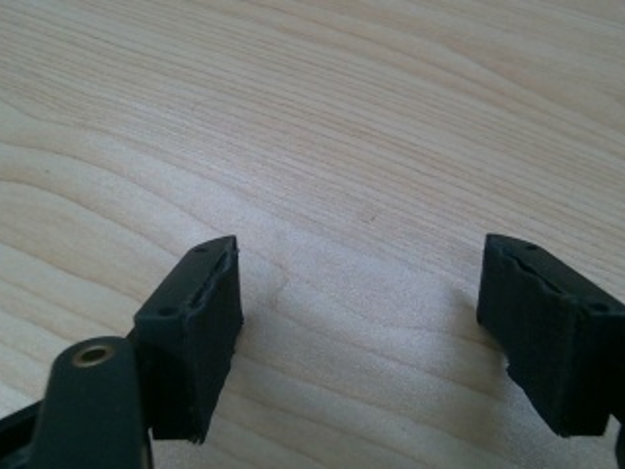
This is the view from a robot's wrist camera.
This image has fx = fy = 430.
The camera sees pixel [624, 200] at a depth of 12.3 cm.
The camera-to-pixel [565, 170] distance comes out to 12.9 cm.
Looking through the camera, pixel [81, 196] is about 12.8 cm away.
